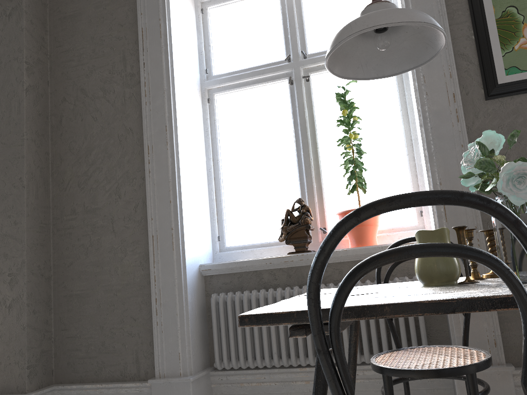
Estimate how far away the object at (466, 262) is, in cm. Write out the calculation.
Opposite edges: (461, 225), (468, 283)
Actual size ~ 17.3 cm
Size in the image = sqrt((468 - 461)**2 + (283 - 225)**2) = 58 px
Focal length ~ 460 px
Depth = focal length * actual size / size in the image = 460 * 17.3 / 58 = 137.2 cm
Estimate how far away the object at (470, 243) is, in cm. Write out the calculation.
Opposite edges: (470, 228), (478, 280)
Actual size ~ 16.5 cm
Size in the image = sqrt((478 - 470)**2 + (280 - 228)**2) = 53 px
Depth = focal length * actual size / size in the image = 460 * 16.5 / 53 = 143.2 cm
